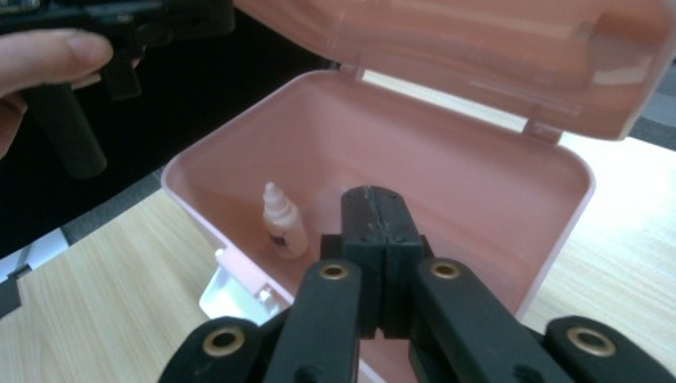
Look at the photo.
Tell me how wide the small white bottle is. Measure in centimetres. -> 2.8cm
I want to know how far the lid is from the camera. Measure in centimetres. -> 17.4cm
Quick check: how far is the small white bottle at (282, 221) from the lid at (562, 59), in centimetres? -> 20.8cm
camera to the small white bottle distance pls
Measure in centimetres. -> 27.6cm
